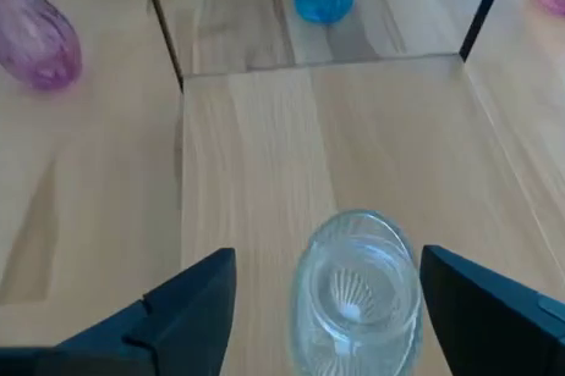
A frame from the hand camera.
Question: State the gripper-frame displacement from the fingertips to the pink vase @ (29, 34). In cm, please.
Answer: left 19.8 cm, up 6.5 cm, forward 20.7 cm

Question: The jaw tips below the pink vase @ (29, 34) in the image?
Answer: yes

